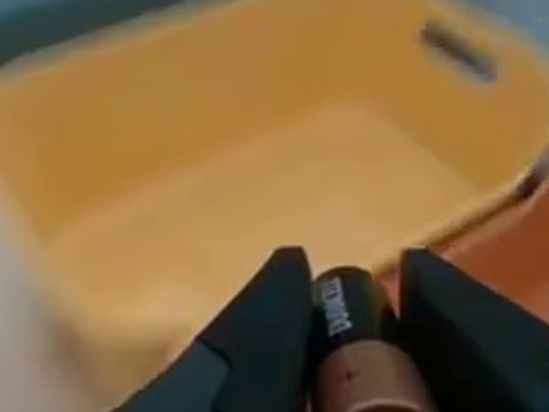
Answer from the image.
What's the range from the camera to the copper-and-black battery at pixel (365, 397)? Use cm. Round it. 7 centimetres or so.
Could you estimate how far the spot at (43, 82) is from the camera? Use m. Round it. Looks like 0.29 metres.
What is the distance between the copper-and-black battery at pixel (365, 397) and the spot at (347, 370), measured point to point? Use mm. Estimated: 7 millimetres.
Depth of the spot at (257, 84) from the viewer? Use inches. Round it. 14 inches from the camera.
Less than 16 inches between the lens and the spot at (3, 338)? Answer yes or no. Yes
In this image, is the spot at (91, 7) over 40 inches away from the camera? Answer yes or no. No
